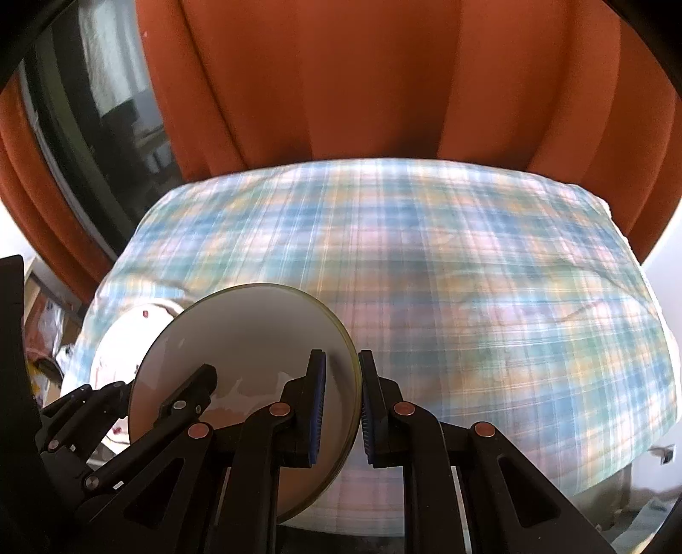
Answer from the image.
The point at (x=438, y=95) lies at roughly 37 cm from the camera.
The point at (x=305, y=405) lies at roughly 8 cm from the camera.
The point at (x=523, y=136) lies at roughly 39 cm from the camera.
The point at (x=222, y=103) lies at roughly 38 cm from the camera.
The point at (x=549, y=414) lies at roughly 20 cm from the camera.
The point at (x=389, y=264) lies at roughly 34 cm from the camera.
